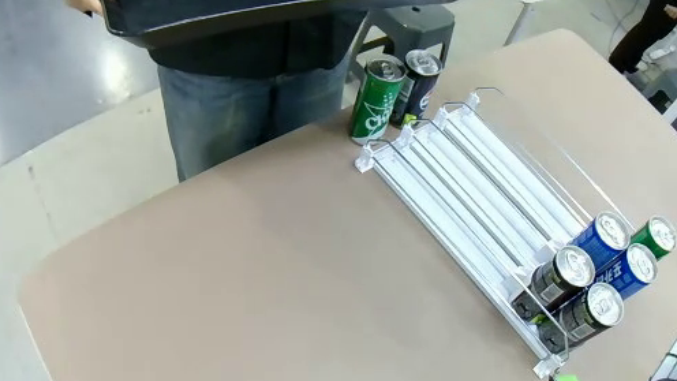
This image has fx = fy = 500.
**Going from the top of the image toward the bottom, which do you get to later: the green can located at (384, 73) or the blue can located at (634, 271)?
a) the blue can b) the green can**
a)

**Suppose the image is rotated 180 degrees. Which of the blue can located at (634, 271) or the black can located at (423, 66) would end up nearer the bottom edge?
a) the blue can b) the black can**
b)

**Quick one: tapping the black can located at (423, 66) to move it nearer the blue can located at (634, 271). right or left side, as seen in the image?
a) left b) right**
a)

**If the blue can located at (634, 271) drifted to the left in the image, would it gain clearance from the black can located at (423, 66)?
a) no b) yes**
a)

